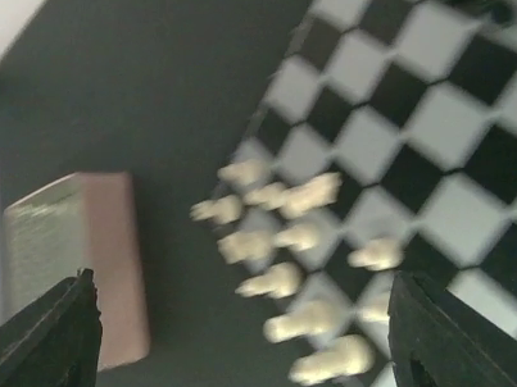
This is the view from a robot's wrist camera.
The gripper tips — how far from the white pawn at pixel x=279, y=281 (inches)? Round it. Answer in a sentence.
The white pawn at pixel x=279, y=281 is 8 in away.
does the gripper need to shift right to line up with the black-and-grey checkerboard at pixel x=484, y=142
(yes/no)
yes
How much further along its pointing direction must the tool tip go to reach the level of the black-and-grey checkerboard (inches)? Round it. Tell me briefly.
Looks like 5 in.
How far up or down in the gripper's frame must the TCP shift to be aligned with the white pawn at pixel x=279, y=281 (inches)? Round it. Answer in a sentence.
Move 6 in down.
